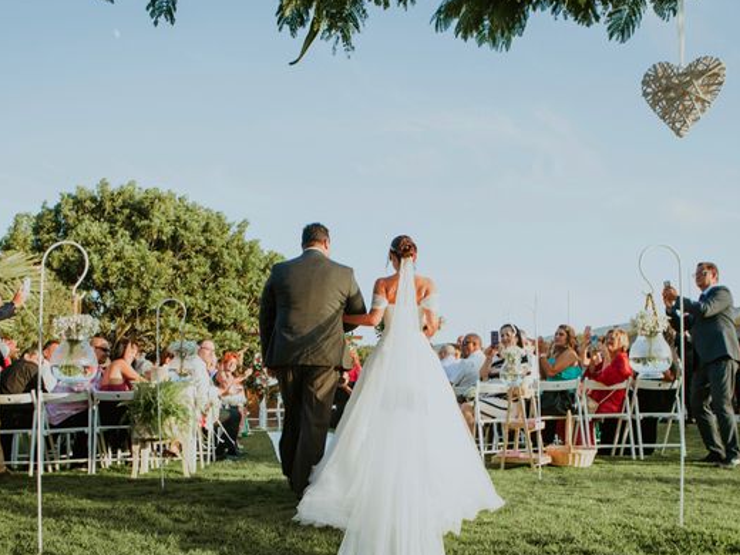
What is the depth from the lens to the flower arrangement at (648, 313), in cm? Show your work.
Edge pixels: (649, 292), (649, 336)
Real size parallel to the image plane ≈ 29.3 cm
Size in pixels = 336 − 292 = 44 px
Focal length ≈ 750 px
Distance from the camera = focal length × real size ÷ size in pixels = 750 × 29.3 ÷ 44 = 499.4 cm
